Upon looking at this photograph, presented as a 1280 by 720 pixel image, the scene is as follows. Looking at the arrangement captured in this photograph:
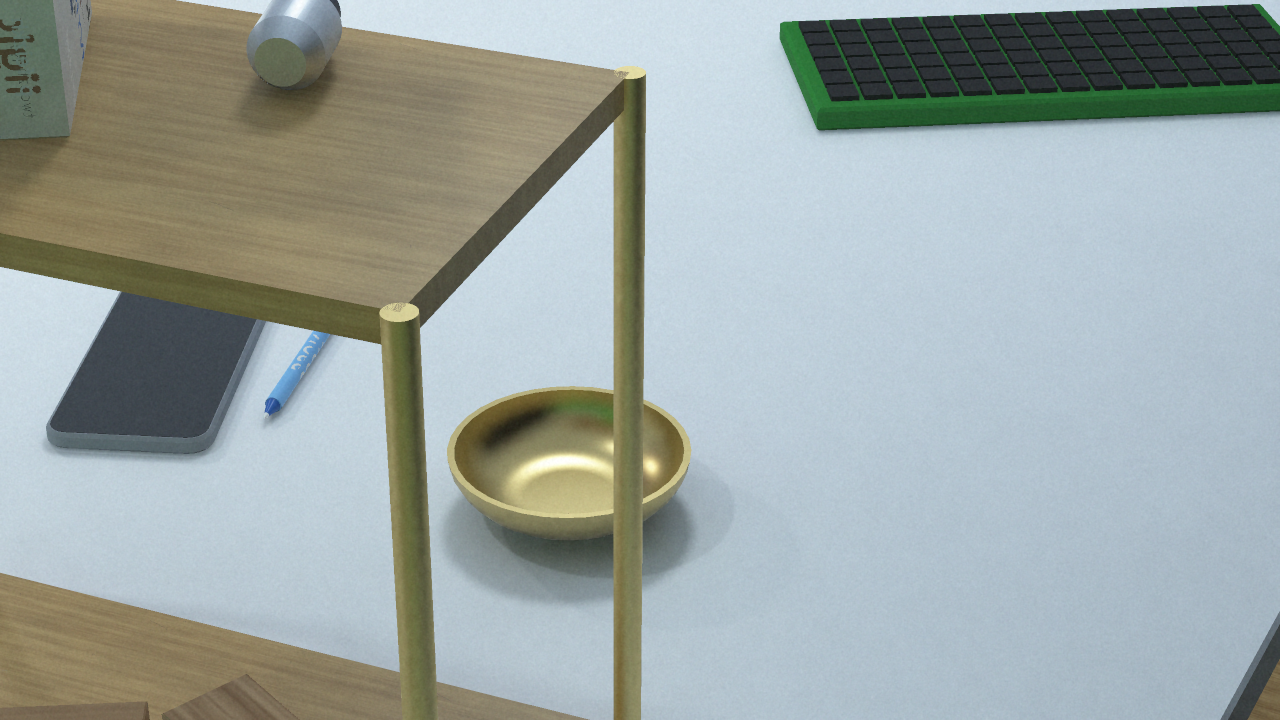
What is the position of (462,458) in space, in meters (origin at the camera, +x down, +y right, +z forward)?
(0.042, -0.075, 1.003)

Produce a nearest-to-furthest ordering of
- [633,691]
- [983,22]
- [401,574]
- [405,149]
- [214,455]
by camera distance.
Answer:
1. [401,574]
2. [405,149]
3. [633,691]
4. [214,455]
5. [983,22]

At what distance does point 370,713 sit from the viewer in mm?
869

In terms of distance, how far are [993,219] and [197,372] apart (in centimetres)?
42.4

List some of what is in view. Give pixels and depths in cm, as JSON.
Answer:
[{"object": "bowl", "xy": [559, 461], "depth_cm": 102.9}, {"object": "plug", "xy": [294, 41], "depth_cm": 70.3}]

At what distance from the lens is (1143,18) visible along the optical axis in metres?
1.435

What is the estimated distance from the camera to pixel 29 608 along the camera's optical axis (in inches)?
36.36

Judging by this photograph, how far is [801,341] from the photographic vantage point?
3.701 feet

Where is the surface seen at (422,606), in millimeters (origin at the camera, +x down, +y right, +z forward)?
(67, -59, 642)

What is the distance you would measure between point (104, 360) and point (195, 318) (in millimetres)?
53

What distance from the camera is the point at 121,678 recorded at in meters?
0.886

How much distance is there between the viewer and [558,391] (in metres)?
1.035

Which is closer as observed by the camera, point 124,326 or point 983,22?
point 124,326

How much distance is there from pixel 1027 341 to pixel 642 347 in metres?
0.396

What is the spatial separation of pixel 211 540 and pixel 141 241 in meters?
0.368

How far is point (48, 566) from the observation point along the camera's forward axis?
966mm

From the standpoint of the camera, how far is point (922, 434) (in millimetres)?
1057

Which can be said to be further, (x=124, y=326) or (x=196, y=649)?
(x=124, y=326)
